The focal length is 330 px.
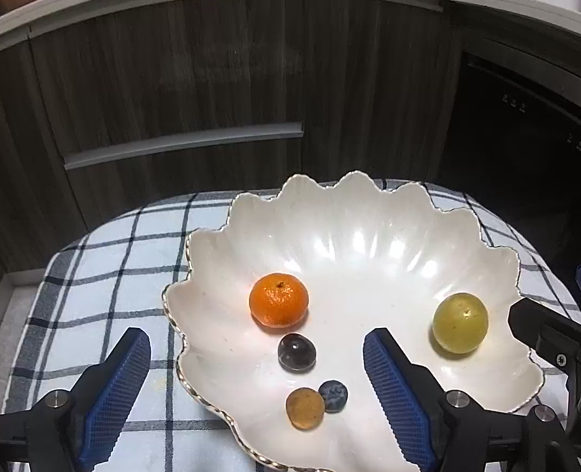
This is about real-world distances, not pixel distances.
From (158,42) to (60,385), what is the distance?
630mm

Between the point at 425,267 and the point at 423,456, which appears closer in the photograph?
the point at 423,456

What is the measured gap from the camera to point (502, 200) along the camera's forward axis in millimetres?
654

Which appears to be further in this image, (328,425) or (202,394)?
(328,425)

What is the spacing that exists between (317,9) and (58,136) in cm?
64.2

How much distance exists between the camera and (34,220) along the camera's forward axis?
71.6 centimetres

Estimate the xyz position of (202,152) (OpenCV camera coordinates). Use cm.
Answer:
(-20.1, -19.4, 73.6)

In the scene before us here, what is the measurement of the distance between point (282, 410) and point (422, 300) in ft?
0.529

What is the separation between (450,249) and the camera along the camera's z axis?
0.965 ft

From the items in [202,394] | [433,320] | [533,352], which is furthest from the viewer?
[433,320]

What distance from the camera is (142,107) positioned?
0.634m

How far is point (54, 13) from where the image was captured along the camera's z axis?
1.417ft

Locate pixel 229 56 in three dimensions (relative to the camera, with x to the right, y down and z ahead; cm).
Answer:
(-11.8, -37.5, 61.3)

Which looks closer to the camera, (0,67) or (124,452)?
(124,452)

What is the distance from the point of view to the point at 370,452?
181 millimetres

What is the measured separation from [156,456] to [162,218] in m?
0.271

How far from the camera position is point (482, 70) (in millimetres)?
603

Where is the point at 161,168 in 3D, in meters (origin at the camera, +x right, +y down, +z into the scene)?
(-0.302, -0.162, 0.734)

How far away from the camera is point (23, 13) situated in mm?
388

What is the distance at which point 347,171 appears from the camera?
0.865 m

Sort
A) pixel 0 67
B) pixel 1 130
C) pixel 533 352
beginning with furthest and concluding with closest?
pixel 1 130
pixel 0 67
pixel 533 352

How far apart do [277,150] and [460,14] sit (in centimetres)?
59.5

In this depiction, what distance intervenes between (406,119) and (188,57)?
55.6 centimetres
